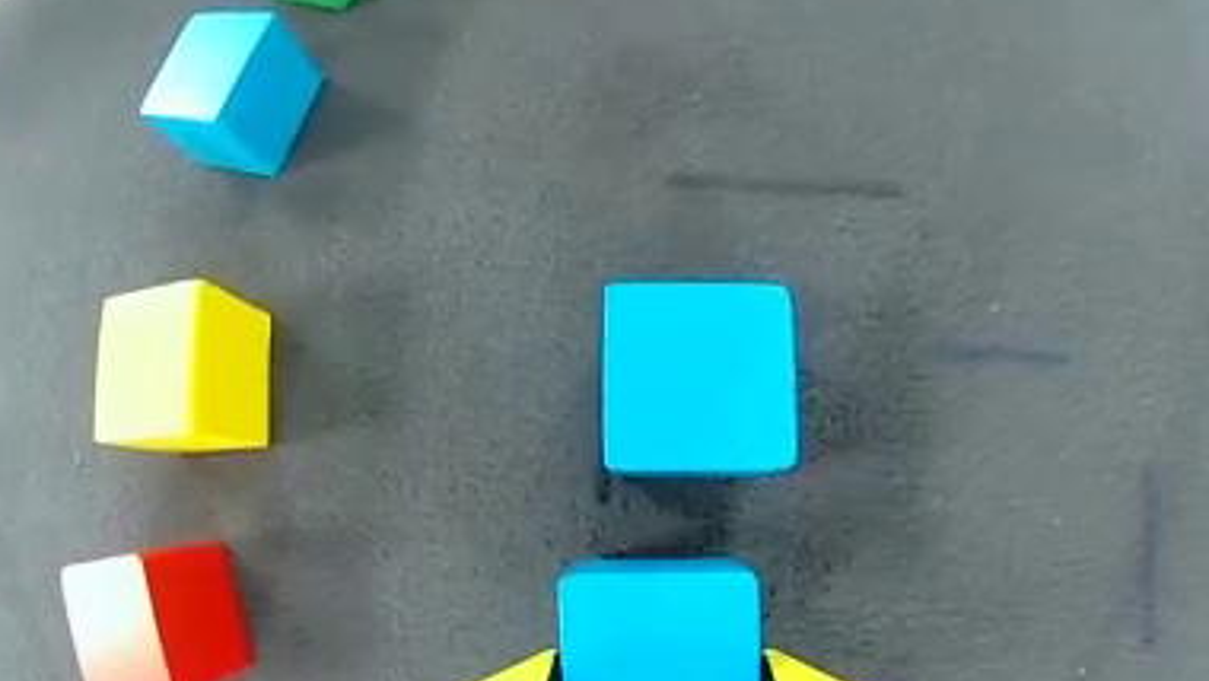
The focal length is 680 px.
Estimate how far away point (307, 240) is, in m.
0.132
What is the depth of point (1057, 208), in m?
0.139
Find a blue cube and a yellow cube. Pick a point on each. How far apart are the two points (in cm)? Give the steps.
Blue cube: at (660, 638), depth ~ 9.0 cm
Yellow cube: at (179, 389), depth ~ 9.8 cm
Offset across the image ~ 9.6 cm
Depth offset = 9.8 - 9.0 = 0.8 cm
Total distance = sqrt(offset across the image**2 + depth offset**2) = sqrt(9.6**2 + 0.8**2) = 9.6 cm
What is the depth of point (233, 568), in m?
0.123
